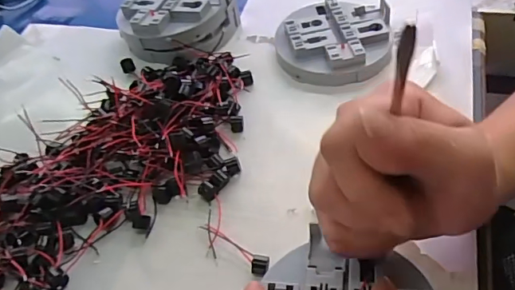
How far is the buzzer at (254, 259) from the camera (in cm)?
30.0
